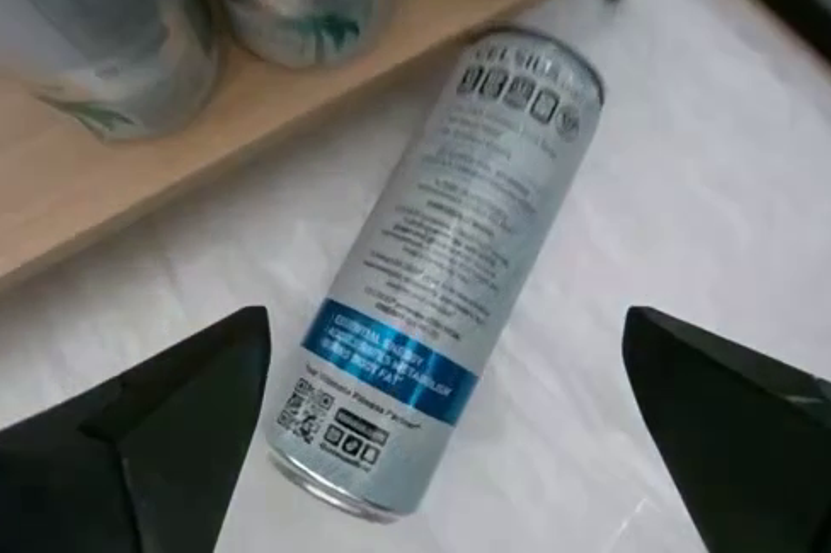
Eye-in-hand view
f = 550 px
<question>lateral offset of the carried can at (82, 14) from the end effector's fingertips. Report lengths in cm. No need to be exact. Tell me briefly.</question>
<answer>Something like 8 centimeters left.</answer>
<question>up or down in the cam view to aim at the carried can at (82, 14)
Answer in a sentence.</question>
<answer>Shift up.</answer>
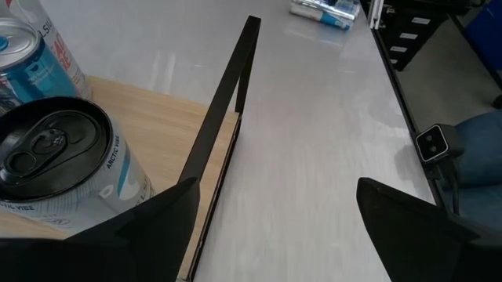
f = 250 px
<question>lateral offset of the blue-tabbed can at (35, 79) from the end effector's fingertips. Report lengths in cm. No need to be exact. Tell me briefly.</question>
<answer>Something like 16 centimeters left.</answer>
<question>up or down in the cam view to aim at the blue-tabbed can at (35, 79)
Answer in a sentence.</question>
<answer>Shift up.</answer>
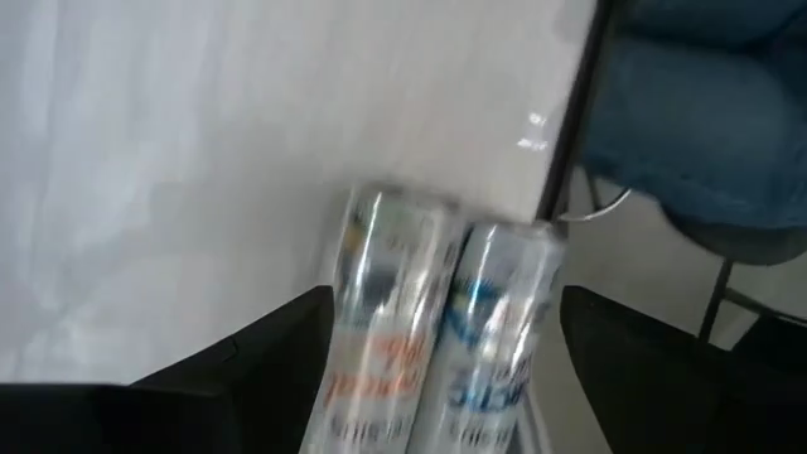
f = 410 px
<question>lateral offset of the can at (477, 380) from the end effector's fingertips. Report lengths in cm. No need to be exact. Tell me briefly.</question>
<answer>Something like 2 centimeters right.</answer>
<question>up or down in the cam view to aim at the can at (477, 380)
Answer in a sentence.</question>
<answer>Shift down.</answer>
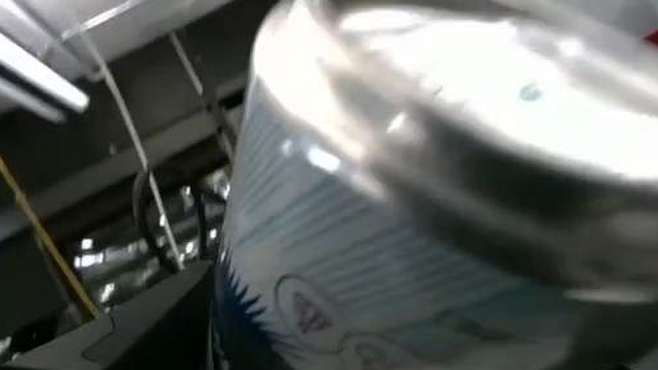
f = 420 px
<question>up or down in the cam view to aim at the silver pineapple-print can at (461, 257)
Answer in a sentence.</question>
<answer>Shift up.</answer>
